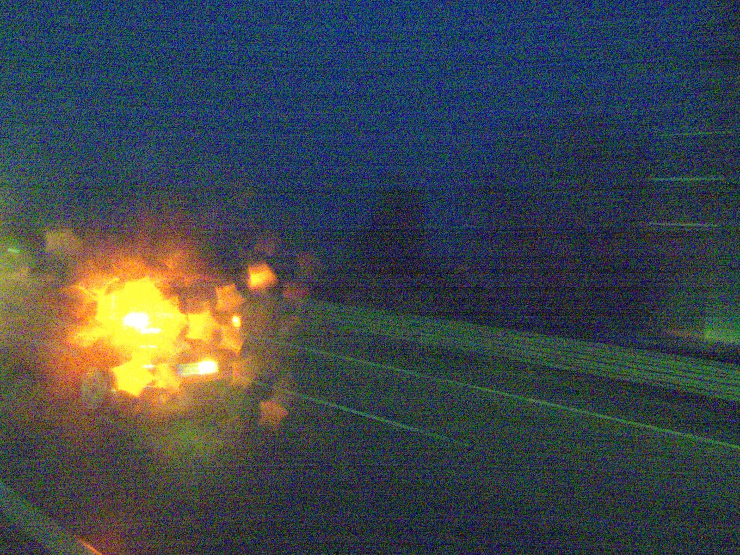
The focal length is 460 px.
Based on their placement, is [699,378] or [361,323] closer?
[699,378]

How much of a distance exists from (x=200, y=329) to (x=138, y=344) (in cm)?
67

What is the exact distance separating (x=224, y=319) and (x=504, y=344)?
953 cm

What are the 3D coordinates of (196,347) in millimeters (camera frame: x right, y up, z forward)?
(-1398, -543, 3611)

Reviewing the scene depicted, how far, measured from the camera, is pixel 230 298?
12.9 ft

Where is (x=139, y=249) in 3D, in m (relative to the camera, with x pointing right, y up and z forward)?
(-16.64, 1.99, 32.49)

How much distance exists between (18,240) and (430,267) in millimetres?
24218

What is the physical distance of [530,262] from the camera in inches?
825

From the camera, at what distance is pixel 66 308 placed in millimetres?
4616

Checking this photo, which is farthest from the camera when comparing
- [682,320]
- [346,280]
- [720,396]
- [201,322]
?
[346,280]

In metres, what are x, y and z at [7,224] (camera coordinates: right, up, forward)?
(-18.22, 2.55, 22.39)

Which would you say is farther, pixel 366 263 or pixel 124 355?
pixel 366 263

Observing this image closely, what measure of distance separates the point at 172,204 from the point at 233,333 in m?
31.7

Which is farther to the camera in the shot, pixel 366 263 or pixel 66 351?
pixel 366 263

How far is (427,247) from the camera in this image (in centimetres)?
2956

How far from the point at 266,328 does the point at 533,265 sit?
18.8 metres

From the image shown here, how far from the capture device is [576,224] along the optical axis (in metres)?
24.1

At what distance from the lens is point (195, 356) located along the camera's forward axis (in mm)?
3593

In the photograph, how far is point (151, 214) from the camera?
109 ft

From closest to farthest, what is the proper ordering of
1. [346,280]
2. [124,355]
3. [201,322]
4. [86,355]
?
[201,322] → [124,355] → [86,355] → [346,280]

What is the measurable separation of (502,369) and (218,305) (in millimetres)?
9533

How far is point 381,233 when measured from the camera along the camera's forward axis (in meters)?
27.4

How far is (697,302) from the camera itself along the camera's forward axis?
11654mm
